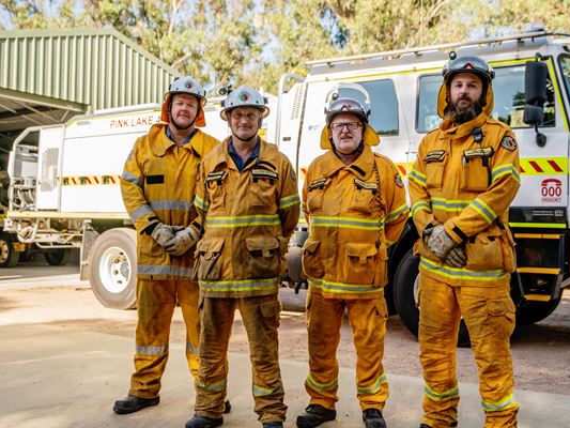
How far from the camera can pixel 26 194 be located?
11381 mm

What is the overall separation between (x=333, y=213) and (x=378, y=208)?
276 mm

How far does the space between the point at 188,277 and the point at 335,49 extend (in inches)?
925

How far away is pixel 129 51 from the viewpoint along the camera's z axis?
54.1ft

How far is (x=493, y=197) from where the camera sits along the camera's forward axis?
11.5 feet

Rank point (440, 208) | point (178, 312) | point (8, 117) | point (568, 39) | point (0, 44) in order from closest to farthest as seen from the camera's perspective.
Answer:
point (440, 208) < point (568, 39) < point (178, 312) < point (0, 44) < point (8, 117)

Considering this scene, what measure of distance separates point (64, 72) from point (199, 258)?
39.7 feet

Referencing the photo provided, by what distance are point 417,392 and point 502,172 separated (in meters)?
1.77

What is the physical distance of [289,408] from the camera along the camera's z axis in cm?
427

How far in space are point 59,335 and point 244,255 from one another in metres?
3.74

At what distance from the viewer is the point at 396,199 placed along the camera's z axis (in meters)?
4.21

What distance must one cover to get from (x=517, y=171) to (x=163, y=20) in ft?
98.5

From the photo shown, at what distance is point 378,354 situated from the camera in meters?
3.92

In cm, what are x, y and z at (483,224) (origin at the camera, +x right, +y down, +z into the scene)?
(103, 5, 350)

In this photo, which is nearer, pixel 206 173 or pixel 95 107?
pixel 206 173

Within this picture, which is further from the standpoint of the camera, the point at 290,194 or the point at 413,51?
the point at 413,51

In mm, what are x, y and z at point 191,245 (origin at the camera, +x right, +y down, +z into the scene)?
(-578, 196, 4275)

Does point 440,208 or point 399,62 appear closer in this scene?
point 440,208

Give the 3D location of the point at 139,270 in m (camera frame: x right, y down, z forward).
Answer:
(-0.92, 0.36, 4.38)

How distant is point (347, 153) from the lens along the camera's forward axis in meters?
4.12

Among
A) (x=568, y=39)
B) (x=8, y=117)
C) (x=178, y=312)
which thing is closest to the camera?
(x=568, y=39)

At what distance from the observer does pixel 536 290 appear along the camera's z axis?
6.08 metres

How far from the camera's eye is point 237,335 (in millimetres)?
7400
